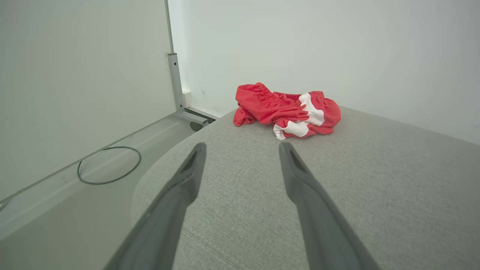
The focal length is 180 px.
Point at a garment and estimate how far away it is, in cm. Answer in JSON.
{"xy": [304, 115], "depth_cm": 33.9}
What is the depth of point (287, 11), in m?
0.614
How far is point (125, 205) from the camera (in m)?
0.636
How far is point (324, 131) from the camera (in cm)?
33.9
